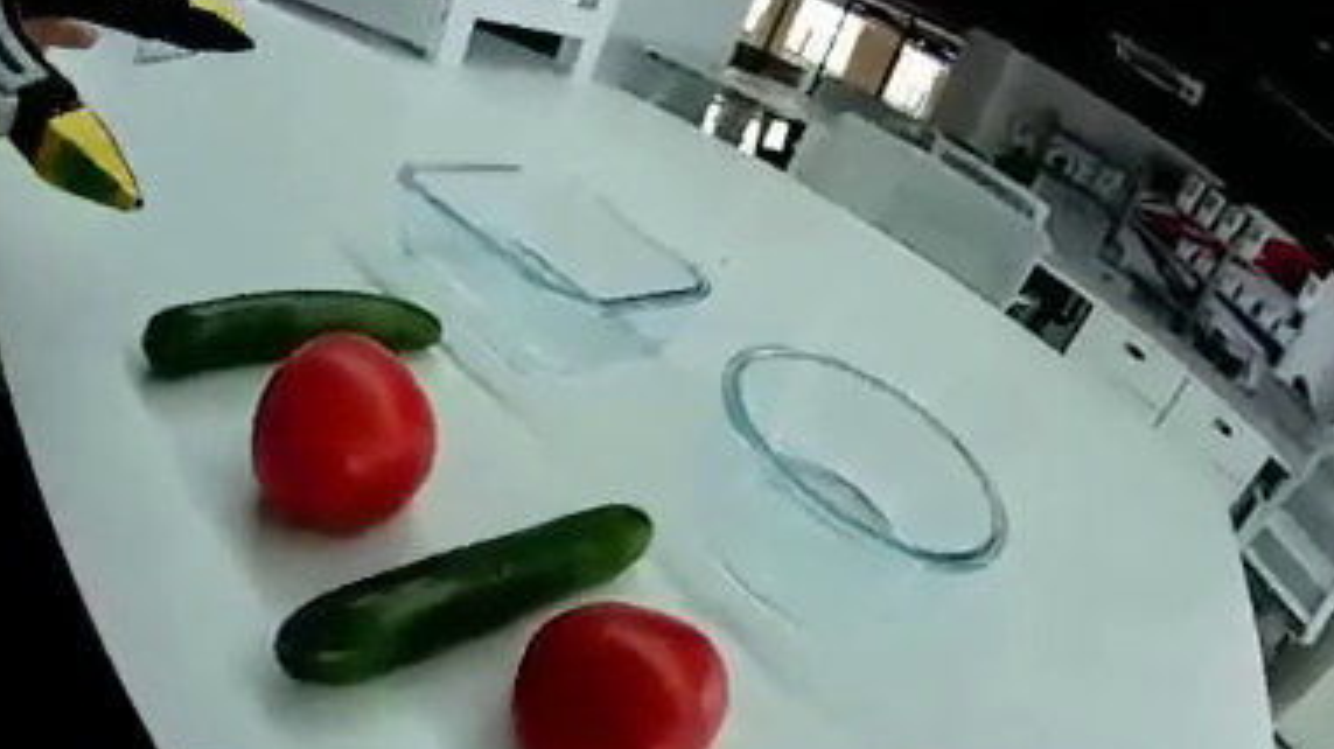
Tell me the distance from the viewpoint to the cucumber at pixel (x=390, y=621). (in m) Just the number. 0.223
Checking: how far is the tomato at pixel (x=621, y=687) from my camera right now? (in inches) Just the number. 8.0
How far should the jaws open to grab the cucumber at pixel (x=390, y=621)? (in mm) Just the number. 30
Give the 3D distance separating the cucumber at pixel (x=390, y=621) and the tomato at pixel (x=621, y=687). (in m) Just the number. 0.075
